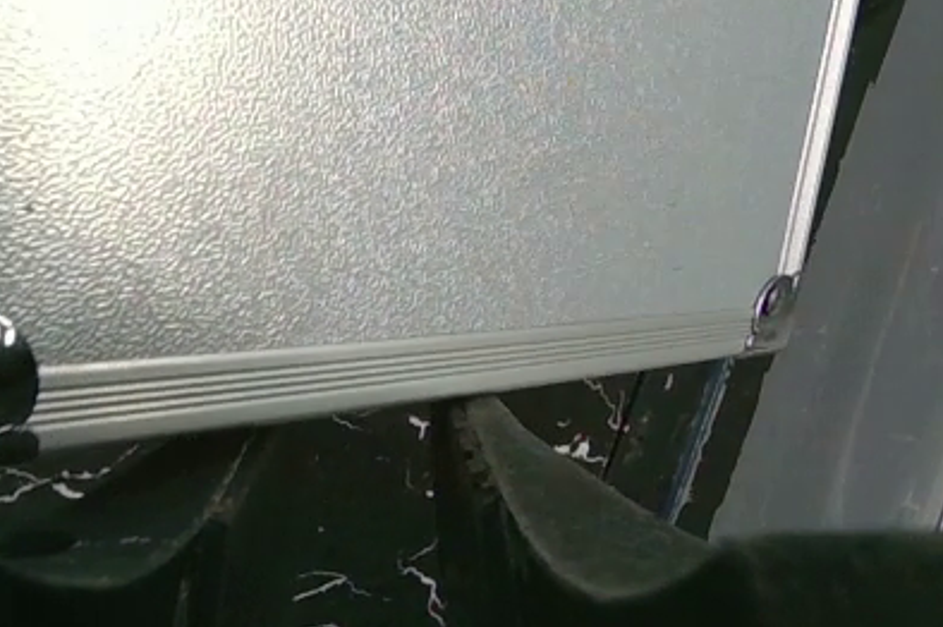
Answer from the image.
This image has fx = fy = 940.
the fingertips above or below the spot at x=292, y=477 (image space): above
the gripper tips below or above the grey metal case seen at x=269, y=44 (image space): below
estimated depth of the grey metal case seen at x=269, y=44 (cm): 9.8
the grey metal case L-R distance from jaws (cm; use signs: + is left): 0.9
